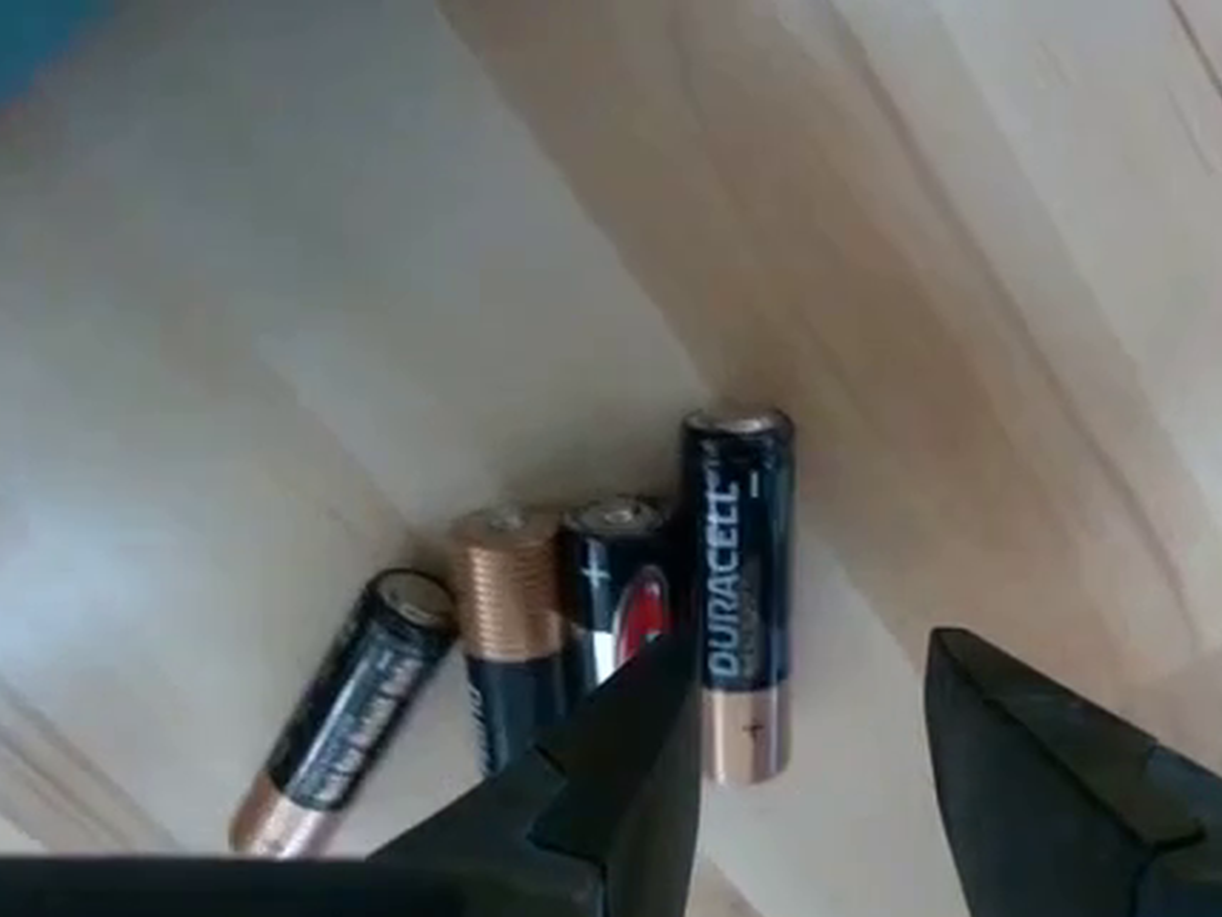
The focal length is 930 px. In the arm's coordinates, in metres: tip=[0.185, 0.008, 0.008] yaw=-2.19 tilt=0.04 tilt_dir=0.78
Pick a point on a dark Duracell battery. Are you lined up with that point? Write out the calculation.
Dark Duracell battery: at (738, 438)
Spot straight below the gripper: (801, 646)
Error right in the picture: about -0.008 m
Error up in the picture: about 0.027 m
Picture right, in the arm's axes = (cos(yaw), sin(yaw)) = (cos(-2.19), sin(-2.19)) = (-0.580, -0.814)
Picture up, in the arm's axes = (-sin(yaw), cos(yaw)) = (0.814, -0.580)
Move = error right * picture right + error up * picture up = -0.008 * (-0.580, -0.814) + 0.027 * (0.814, -0.580) = (0.027, -0.009) m
Target = tip + move = (0.185, 0.008) + (0.027, -0.009) = (0.212, -0.001) m
Distance to move = sqrt(0.027^2 + (-0.009)^2) = 0.028 m
Lined up (within 0.02 m)? 0.028 >= 0.02, so no
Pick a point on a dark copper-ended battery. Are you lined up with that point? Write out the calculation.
Dark copper-ended battery: at (395, 641)
Spot straight below the gripper: (801, 646)
Error right in the picture: about -0.050 m
Error up in the picture: about 0.000 m
Picture right, in the arm's axes = (cos(yaw), sin(yaw)) = (cos(-2.19), sin(-2.19)) = (-0.580, -0.814)
Picture up, in the arm's axes = (-sin(yaw), cos(yaw)) = (0.814, -0.580)
Move = error right * picture right + error up * picture up = -0.050 * (-0.580, -0.814) + 0.000 * (0.814, -0.580) = (0.029, 0.041) m
Target = tip + move = (0.185, 0.008) + (0.029, 0.041) = (0.214, 0.049) m
Distance to move = sqrt(0.029^2 + 0.041^2) = 0.050 m
Lined up (within 0.02 m)? 0.050 >= 0.02, so no
